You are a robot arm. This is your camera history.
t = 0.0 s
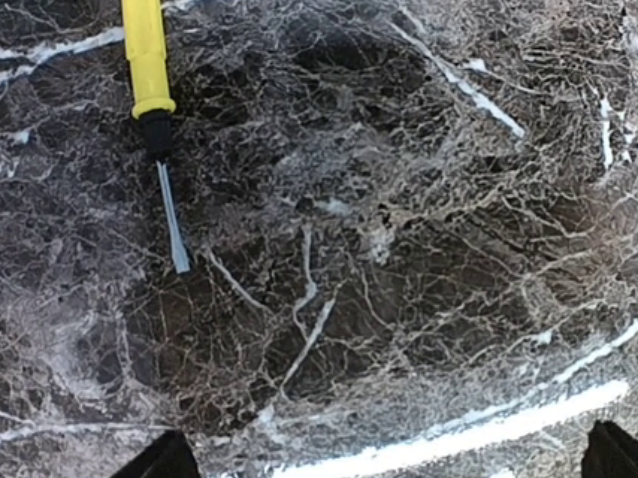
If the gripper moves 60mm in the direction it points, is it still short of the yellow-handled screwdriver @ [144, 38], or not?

yes

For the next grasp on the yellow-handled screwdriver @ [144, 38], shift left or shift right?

left

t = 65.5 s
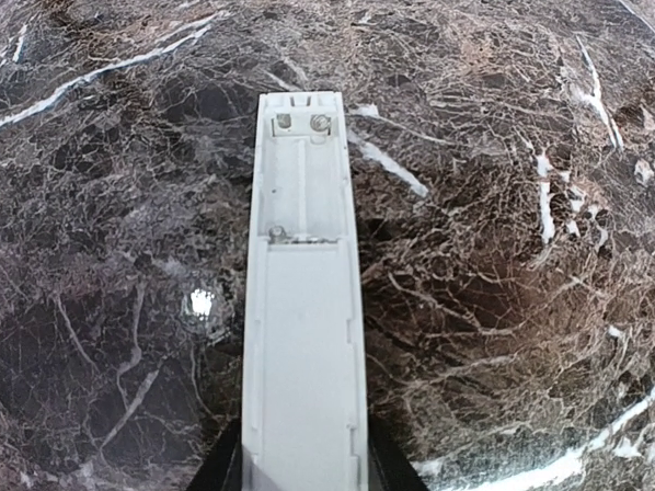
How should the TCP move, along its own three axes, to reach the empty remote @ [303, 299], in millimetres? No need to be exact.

left by 1mm, up by 35mm and forward by 15mm

